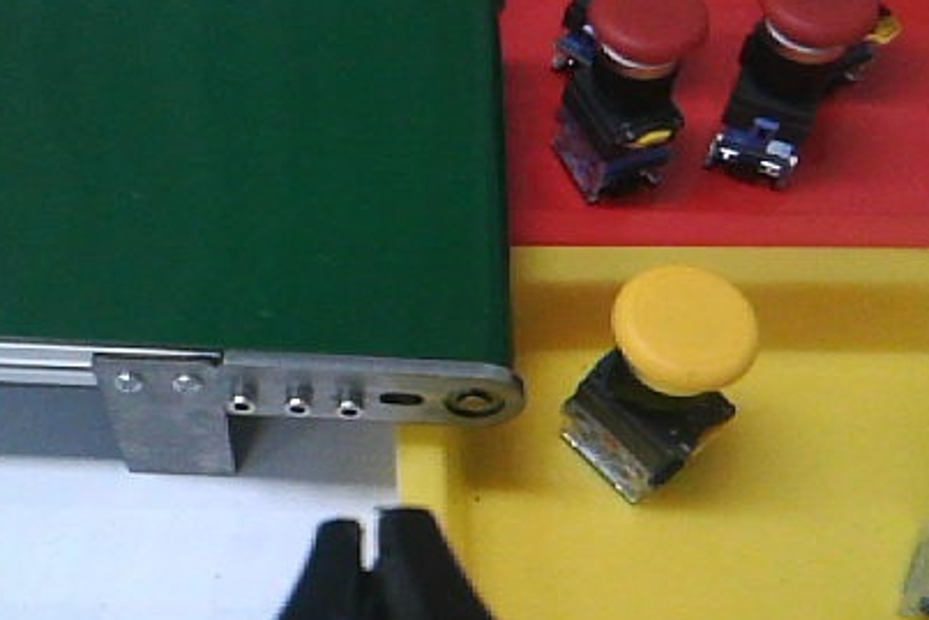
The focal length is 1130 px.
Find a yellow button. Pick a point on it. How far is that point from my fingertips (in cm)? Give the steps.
Where the fingertips would meet: pixel (395, 605), depth ≈ 11.7 cm
Yellow button: pixel (683, 321), depth ≈ 29.4 cm
Ahead = object depth - fingertip depth = 29.4 - 11.7 = 17.7 cm
Right of the fingertips ≈ 7.9 cm
Down from the fingertips ≈ -2.5 cm
Distance = √(ahead² + right² + down²) = √(17.7² + 7.9² + (-2.5)²) = 19.5 cm
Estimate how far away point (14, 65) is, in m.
0.345
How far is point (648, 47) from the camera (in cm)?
35.2
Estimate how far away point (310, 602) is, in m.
0.093
